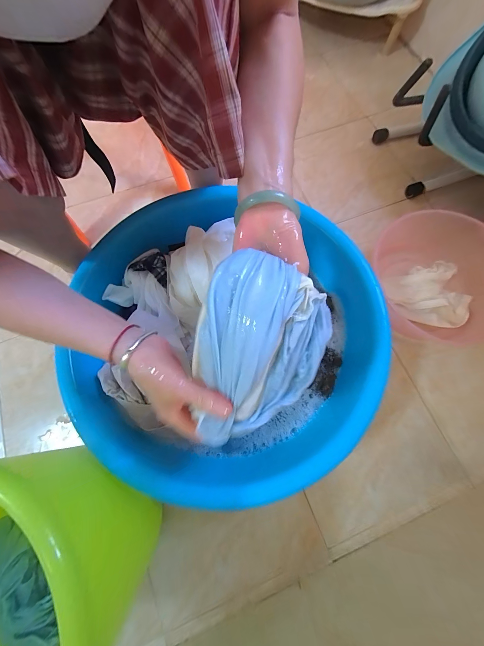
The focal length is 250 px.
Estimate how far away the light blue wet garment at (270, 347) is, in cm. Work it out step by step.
Endpoints: (276, 256), (215, 446)
True size ~ 19.7 cm
Apparent size = sqrt((276 - 215)**2 + (446 - 256)**2) = 200 px
Distance from the camera = focal length * true size / apparent size = 250 * 19.7 / 200 = 24.6 cm
